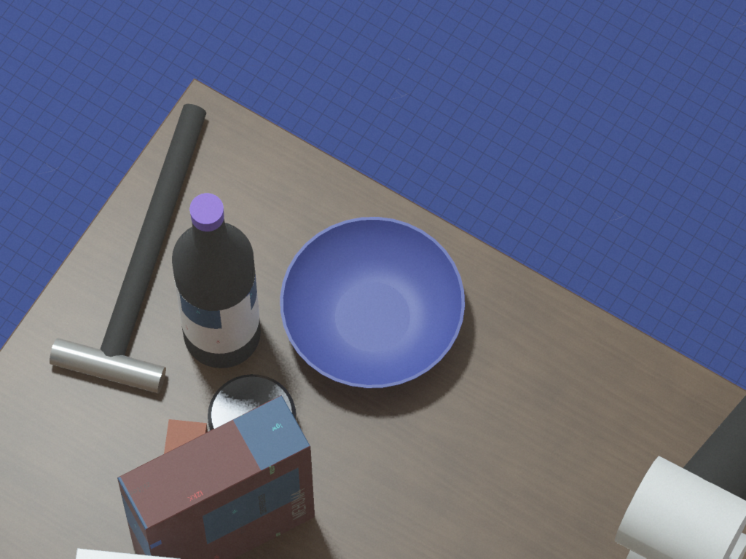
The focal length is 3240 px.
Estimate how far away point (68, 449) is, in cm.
312.8
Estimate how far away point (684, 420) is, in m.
3.138
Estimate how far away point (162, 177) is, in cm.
321.2
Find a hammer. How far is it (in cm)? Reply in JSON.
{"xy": [138, 274], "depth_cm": 317.0}
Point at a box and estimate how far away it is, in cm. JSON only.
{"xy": [223, 488], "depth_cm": 289.8}
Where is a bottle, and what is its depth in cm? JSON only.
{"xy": [216, 287], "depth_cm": 298.1}
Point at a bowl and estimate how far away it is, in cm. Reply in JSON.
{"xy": [372, 302], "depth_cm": 318.2}
